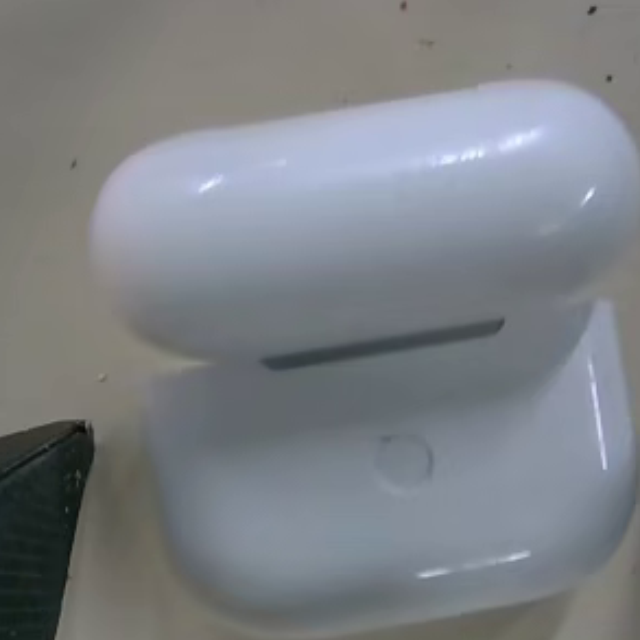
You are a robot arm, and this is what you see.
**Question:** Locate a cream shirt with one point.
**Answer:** Not visible

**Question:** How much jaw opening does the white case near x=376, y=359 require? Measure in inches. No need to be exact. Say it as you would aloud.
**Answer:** Two inches

